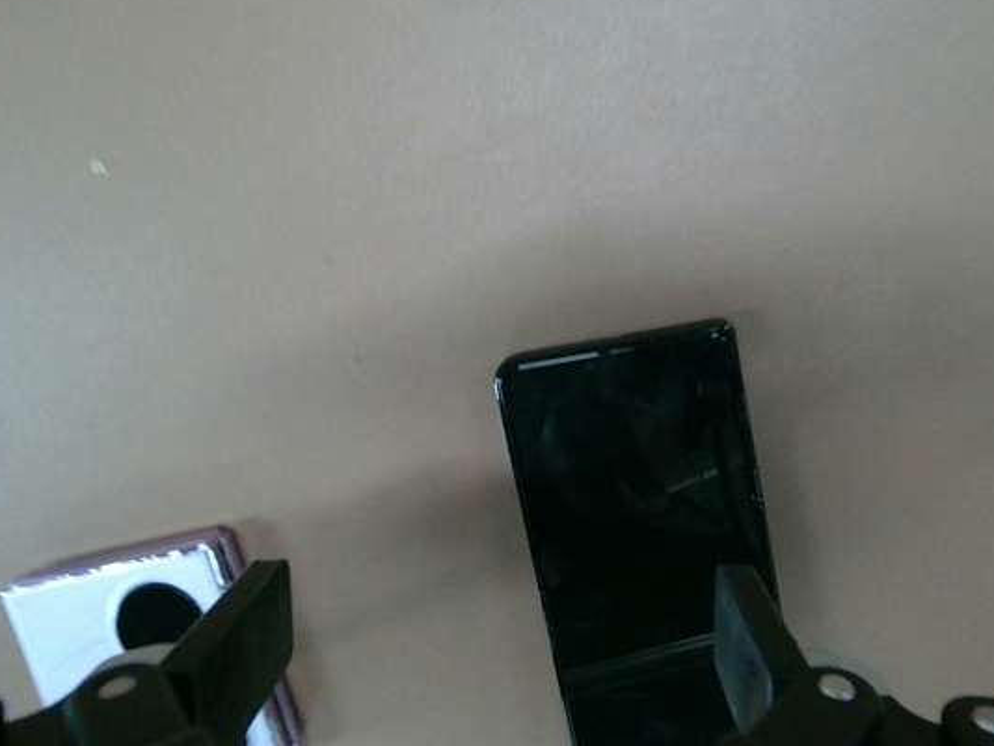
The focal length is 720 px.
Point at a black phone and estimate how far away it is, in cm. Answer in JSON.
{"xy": [626, 428], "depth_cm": 20.9}
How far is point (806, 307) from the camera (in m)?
0.210
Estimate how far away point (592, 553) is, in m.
0.215
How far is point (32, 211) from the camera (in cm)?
22.6
